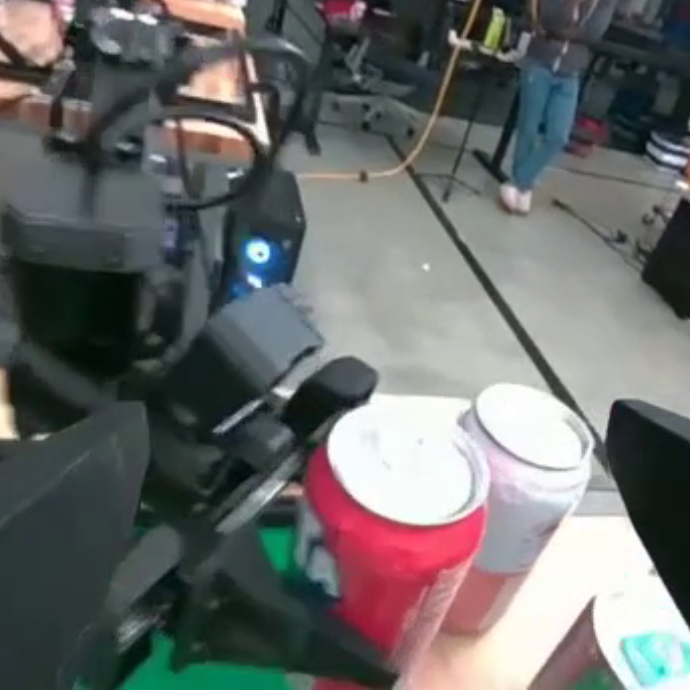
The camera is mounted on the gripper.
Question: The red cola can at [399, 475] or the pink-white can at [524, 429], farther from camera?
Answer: That's the pink-white can.

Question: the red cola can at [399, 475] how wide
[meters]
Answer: Around 0.060 meters across.

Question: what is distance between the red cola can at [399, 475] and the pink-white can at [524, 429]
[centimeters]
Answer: 10.0 centimeters or so.

